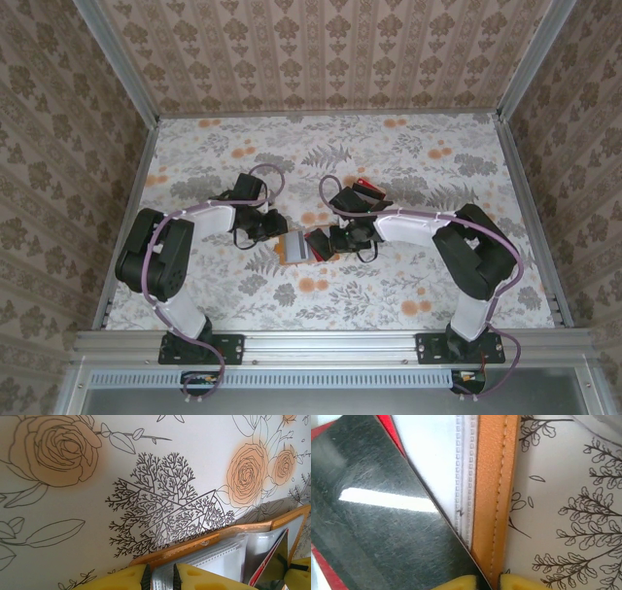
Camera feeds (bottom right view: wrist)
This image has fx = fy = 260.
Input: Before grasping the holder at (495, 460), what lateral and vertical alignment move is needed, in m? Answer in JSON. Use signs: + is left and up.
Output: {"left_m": -0.002, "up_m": 0.045}
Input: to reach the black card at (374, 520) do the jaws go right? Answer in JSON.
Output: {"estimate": false}
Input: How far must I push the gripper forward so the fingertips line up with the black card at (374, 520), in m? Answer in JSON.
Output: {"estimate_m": 0.008}
